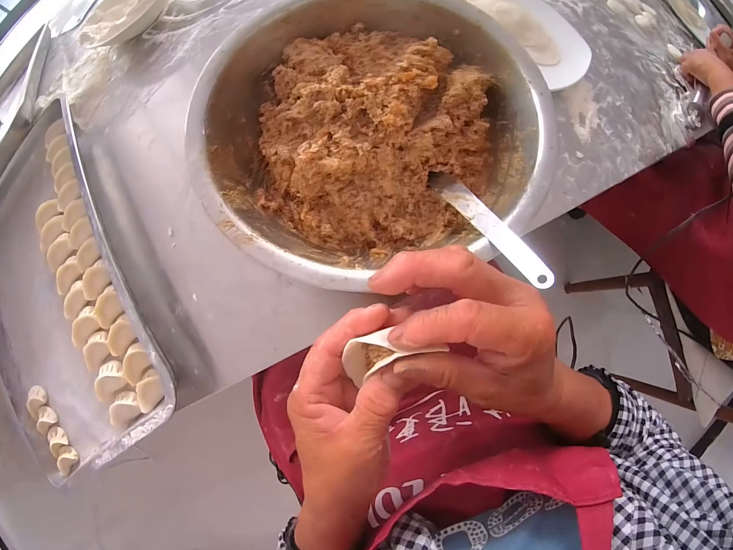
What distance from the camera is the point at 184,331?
306 mm

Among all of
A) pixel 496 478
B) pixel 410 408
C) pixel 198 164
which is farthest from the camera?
pixel 410 408

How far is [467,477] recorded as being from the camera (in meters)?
0.164

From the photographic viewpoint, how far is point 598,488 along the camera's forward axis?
0.146 m

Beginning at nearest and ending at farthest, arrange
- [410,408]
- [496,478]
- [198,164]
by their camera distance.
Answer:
[496,478] < [198,164] < [410,408]

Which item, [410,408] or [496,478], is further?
[410,408]

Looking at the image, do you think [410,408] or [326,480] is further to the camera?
[410,408]

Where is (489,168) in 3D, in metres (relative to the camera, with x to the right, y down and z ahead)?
(0.109, -0.096, 0.283)

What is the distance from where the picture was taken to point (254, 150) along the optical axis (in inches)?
11.40

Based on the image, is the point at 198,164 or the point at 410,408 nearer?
the point at 198,164

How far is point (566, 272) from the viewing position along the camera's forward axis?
0.853 m

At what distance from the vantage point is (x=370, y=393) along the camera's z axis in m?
0.174

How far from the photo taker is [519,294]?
6.38 inches

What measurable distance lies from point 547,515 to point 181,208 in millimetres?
417

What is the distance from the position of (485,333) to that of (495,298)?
24mm

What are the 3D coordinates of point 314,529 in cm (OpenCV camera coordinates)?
(-3.2, 16.1, 17.3)

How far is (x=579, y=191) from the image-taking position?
0.302 metres

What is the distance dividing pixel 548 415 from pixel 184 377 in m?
0.326

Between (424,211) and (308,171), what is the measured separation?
0.348 ft

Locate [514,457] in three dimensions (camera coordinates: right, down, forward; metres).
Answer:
(0.092, 0.108, 0.174)

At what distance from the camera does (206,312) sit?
0.307m

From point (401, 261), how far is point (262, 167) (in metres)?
0.198

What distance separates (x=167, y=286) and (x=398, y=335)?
0.264m
